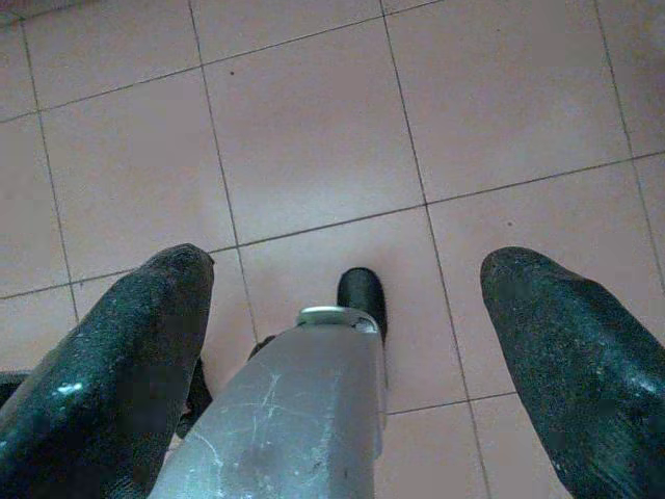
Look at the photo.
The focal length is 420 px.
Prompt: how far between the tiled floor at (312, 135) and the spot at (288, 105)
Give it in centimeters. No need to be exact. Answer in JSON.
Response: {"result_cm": 6}

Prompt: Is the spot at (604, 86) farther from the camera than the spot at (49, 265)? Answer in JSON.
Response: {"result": false}

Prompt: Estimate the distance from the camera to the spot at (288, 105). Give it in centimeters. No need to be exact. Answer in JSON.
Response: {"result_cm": 64}

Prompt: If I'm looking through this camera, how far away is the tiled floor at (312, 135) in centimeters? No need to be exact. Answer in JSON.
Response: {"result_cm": 63}

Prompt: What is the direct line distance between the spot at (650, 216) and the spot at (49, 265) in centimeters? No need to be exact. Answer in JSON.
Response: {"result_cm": 91}

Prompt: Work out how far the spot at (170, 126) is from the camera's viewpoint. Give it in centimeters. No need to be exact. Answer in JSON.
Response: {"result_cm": 66}

